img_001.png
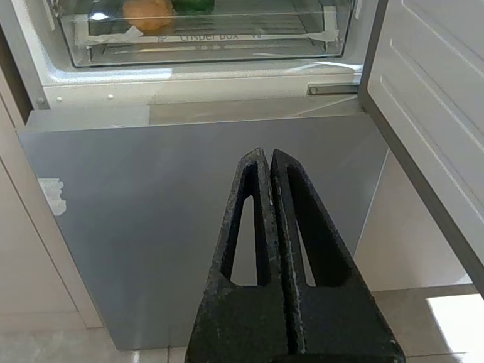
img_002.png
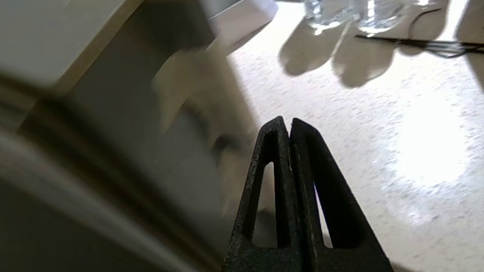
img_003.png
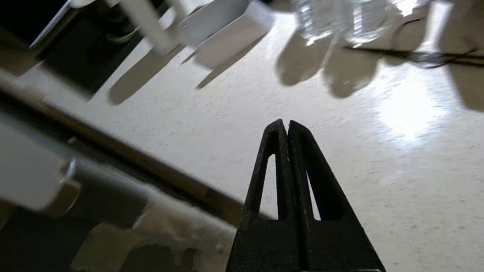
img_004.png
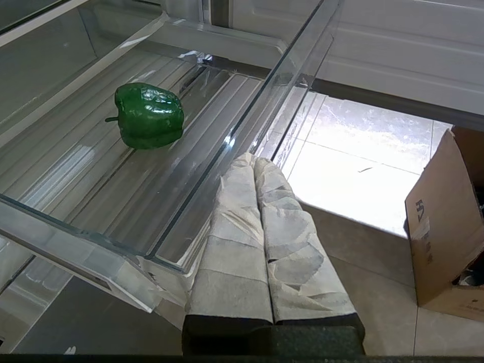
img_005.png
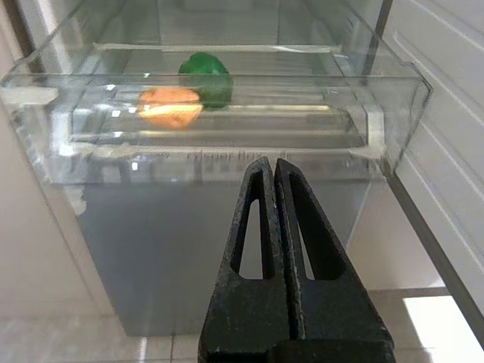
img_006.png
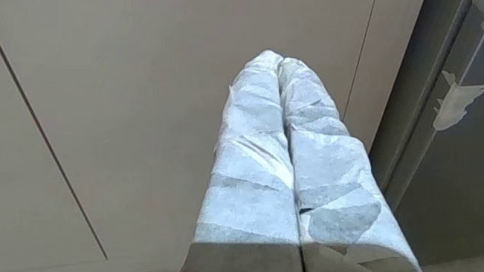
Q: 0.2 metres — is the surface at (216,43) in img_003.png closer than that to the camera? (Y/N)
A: N.
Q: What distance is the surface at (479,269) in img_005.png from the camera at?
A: 0.362 metres.
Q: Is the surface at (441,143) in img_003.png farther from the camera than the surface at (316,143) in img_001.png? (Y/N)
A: N.
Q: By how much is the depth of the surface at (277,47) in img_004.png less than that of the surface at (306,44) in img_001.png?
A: 0.136 metres.
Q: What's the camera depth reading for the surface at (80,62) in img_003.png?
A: 0.681 metres.
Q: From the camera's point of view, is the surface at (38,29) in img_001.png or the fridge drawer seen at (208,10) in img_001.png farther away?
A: The fridge drawer seen at (208,10) in img_001.png.
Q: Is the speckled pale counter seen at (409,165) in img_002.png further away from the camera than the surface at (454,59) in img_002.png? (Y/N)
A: N.
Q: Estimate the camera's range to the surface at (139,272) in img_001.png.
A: 0.898 metres.
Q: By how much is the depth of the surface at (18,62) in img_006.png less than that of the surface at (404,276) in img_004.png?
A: 0.690 metres.
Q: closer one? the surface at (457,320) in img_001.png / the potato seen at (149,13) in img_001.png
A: The potato seen at (149,13) in img_001.png.
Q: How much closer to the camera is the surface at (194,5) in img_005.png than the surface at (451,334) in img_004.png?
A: 0.455 metres.
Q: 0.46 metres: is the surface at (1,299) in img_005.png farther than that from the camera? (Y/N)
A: Y.
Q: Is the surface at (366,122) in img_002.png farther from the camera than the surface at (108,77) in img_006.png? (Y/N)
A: N.
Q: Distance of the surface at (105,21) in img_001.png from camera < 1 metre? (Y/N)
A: Y.
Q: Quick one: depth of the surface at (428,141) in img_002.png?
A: 0.414 metres.
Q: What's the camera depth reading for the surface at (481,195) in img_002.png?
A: 0.364 metres.
